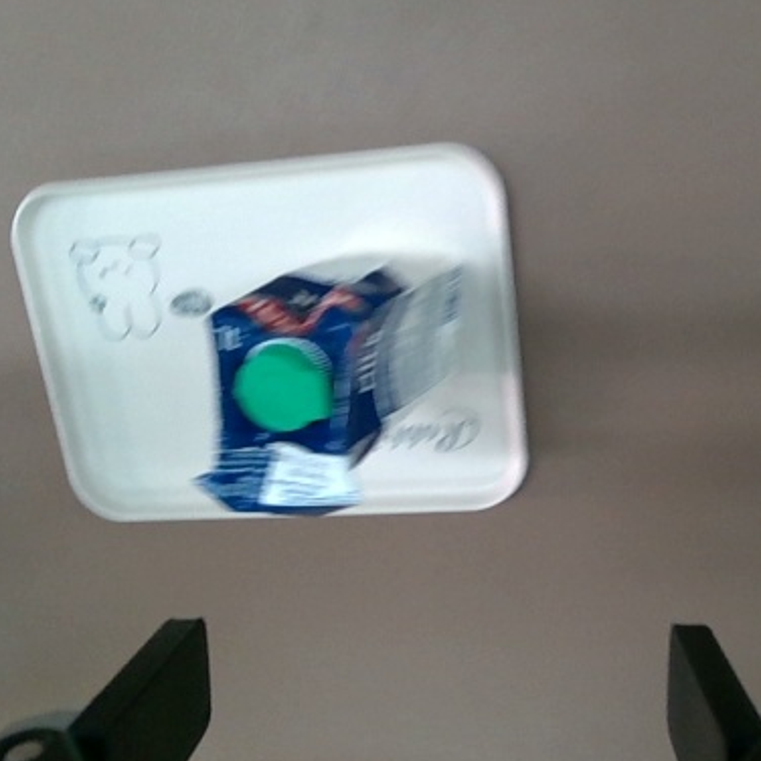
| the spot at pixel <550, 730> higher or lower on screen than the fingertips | lower |
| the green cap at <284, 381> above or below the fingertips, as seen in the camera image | above |
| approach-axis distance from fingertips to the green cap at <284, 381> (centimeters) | 16.3 |
